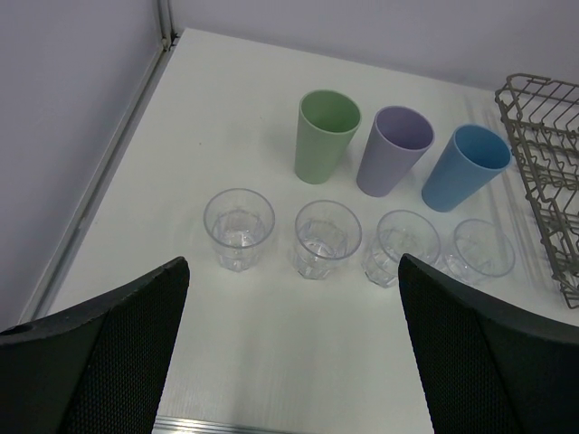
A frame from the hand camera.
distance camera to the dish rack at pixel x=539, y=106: 29.0 inches
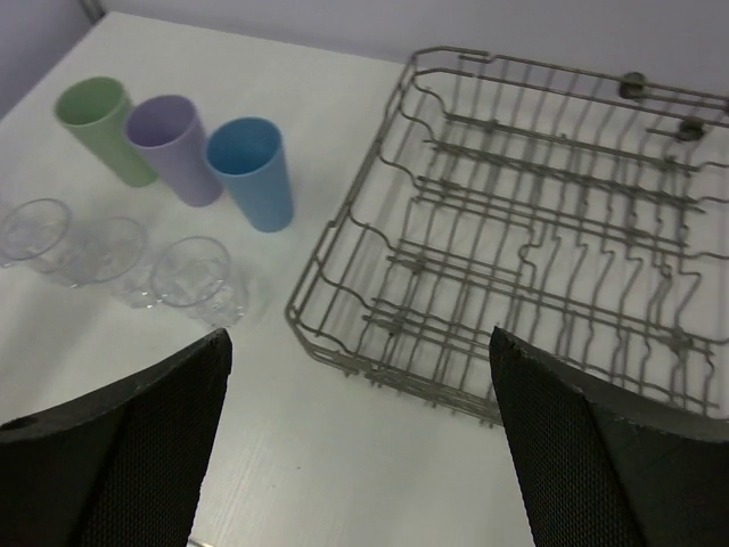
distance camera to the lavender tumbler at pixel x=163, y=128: 21.8 inches
